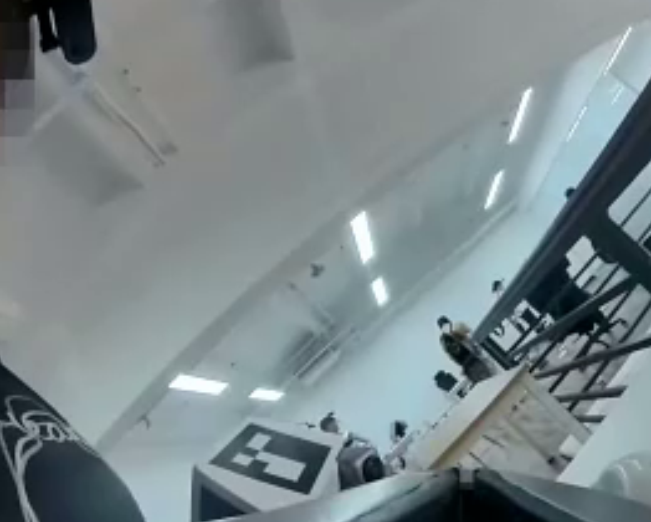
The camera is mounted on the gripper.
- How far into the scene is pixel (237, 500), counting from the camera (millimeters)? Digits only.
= 160
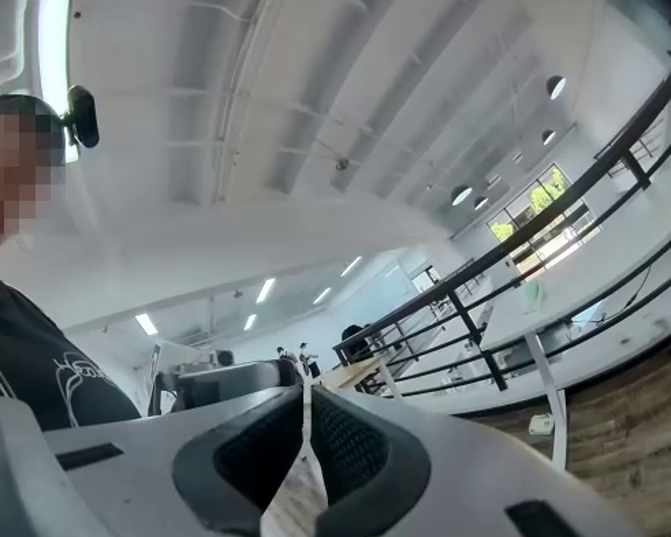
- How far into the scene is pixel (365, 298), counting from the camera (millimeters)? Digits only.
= 7137
